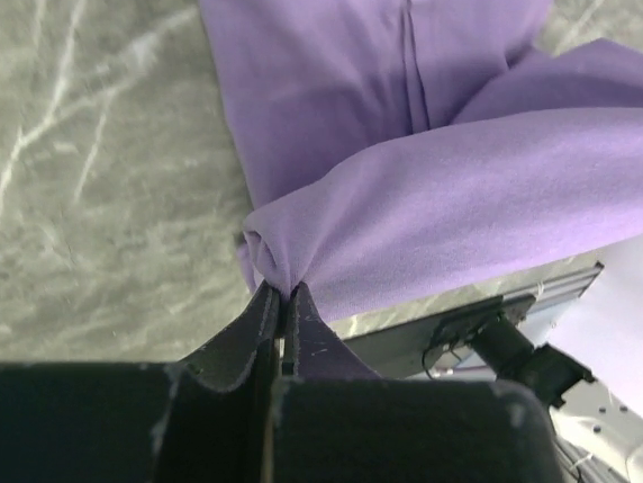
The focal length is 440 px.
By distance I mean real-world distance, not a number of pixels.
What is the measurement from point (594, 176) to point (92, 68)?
8.18 inches

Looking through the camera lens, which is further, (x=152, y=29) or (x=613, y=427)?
(x=613, y=427)

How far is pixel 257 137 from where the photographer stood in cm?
23.3

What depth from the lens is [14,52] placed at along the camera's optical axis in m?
0.161

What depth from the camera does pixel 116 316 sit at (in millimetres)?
274

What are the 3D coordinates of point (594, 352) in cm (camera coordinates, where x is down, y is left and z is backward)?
(19.5, -47.9, -78.4)

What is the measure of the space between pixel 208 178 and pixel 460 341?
1.522 ft

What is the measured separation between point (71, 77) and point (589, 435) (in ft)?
1.777

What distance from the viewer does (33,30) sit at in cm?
16.0

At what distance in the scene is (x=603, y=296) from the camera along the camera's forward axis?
75.9cm

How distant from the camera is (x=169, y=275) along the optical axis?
274mm

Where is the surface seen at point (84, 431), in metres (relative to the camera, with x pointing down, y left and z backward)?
(0.013, 0.017, -0.030)

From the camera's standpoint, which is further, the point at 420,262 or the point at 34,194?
the point at 34,194

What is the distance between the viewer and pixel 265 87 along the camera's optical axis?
0.217m

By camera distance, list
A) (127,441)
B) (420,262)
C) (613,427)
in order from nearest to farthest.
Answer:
(127,441) → (420,262) → (613,427)

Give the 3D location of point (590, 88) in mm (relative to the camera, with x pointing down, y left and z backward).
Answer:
(-78, -137, -225)

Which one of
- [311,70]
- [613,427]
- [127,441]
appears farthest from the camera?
[613,427]

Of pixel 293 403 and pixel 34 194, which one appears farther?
pixel 34 194

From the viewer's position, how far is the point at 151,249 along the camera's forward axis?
0.254 m

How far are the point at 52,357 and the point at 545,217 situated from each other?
0.936ft

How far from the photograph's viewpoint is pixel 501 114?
252 millimetres

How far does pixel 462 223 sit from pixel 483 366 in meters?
0.524

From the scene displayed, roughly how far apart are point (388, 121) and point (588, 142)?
112 mm
